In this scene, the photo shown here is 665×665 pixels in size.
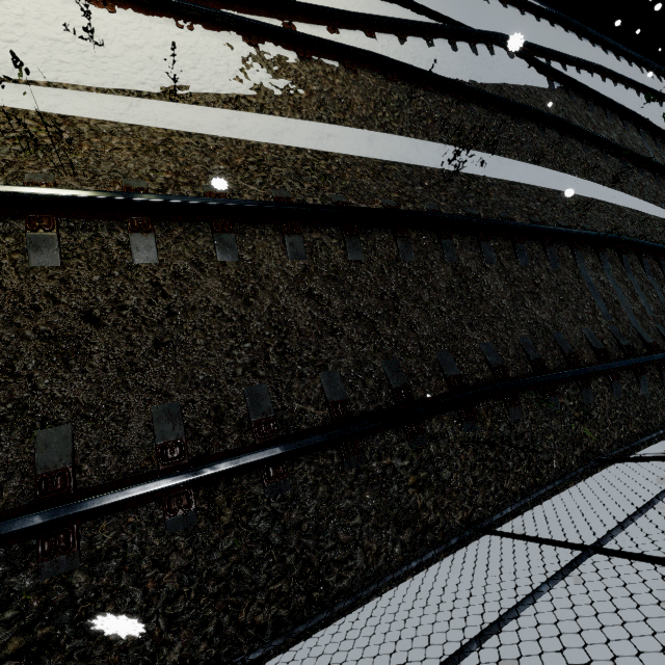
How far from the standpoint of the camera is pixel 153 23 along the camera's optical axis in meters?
3.57

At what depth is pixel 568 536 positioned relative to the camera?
3.35 metres

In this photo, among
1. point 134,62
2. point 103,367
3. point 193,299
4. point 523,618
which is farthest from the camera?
point 134,62

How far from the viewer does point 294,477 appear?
7.95 feet

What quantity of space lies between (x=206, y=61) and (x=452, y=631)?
19.6ft

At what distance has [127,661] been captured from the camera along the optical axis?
181 cm

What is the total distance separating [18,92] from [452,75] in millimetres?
6421

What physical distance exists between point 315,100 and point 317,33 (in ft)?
4.10

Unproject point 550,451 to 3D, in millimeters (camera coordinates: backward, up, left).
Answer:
(-3588, -1284, -2349)

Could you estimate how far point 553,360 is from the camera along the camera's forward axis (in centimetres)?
410

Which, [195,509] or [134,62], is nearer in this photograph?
[195,509]

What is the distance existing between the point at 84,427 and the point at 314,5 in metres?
5.84

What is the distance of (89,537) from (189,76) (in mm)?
4316

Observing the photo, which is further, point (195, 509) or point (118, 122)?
point (118, 122)

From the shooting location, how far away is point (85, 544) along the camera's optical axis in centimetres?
186

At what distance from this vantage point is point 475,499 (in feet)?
9.95

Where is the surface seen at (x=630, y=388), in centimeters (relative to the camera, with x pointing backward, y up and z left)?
(-453, -76, -405)

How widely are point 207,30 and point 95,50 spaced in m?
1.31

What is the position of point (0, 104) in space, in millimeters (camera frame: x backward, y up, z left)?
(-2793, 1916, 2789)

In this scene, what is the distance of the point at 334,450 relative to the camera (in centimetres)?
261

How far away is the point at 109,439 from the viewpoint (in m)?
2.10

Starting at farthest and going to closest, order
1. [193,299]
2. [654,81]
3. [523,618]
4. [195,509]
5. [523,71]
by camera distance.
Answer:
[654,81]
[523,71]
[523,618]
[193,299]
[195,509]

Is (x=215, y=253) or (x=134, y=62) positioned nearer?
(x=215, y=253)
